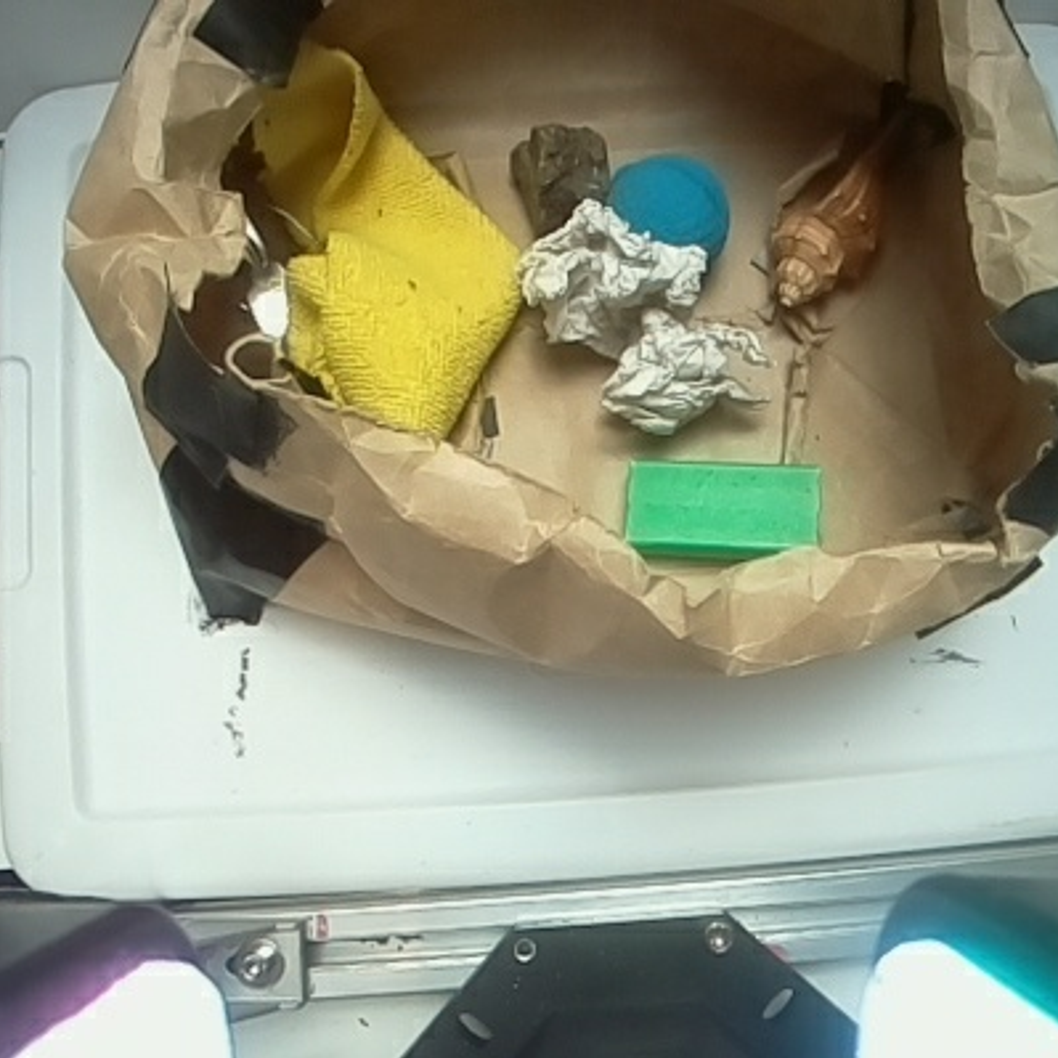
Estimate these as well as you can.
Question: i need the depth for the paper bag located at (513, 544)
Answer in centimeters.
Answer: 17.9 cm

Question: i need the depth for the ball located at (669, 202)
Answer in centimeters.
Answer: 25.9 cm

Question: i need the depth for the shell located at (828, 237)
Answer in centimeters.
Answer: 26.7 cm

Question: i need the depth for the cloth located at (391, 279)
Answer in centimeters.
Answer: 26.1 cm

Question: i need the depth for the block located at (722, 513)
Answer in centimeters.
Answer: 27.5 cm

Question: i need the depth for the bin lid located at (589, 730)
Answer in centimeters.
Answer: 29.0 cm

